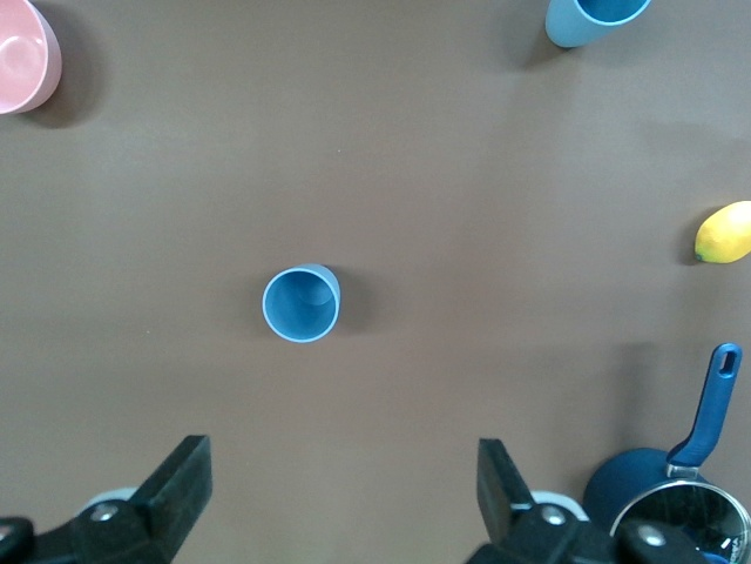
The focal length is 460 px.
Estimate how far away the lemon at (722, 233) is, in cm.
53.5
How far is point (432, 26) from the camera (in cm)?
50.8
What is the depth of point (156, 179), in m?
0.54
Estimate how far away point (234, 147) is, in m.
0.54
